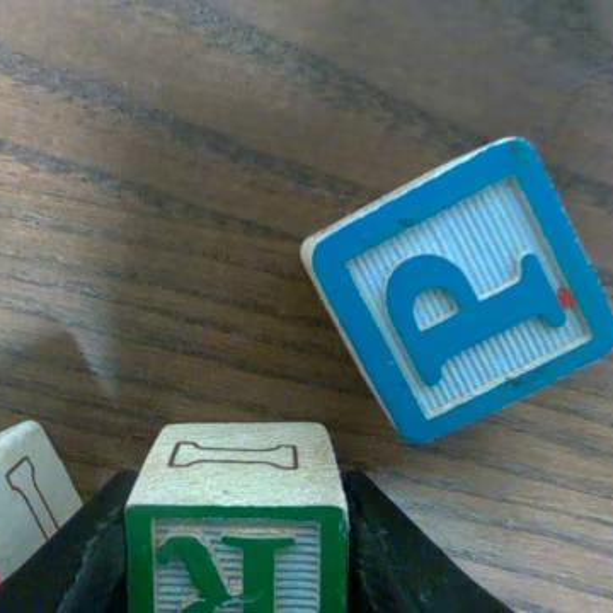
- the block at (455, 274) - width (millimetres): 30
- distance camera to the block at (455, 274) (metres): 0.067
